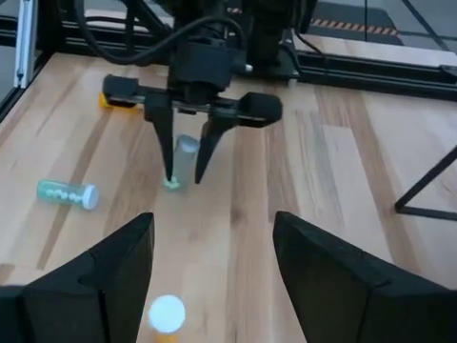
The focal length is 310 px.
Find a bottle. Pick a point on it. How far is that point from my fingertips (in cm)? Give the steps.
Where the fingertips would meet: at (216, 225), depth ≈ 10.9 cm
Bottle: at (56, 191), depth ≈ 33.2 cm
Ahead = object depth - fingertip depth = 33.2 - 10.9 = 22.3 cm
Right of the fingertips ≈ -15.2 cm
Down from the fingertips ≈ 0.2 cm
Distance = √(ahead² + right² + down²) = √(22.3² + (-15.2)² + 0.2²) = 27.0 cm
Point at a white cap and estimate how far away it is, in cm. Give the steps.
Position in the image: (167, 310)
Opposite edges: (149, 314), (185, 314)
Size in the image = 185 - 149 = 36 px
Physical size ≈ 2.6 cm
Depth = focal length · physical size / size in the image = 310 · 2.6 / 36 = 22.4 cm
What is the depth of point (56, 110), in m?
0.44
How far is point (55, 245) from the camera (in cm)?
31.2
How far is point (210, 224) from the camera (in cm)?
33.9
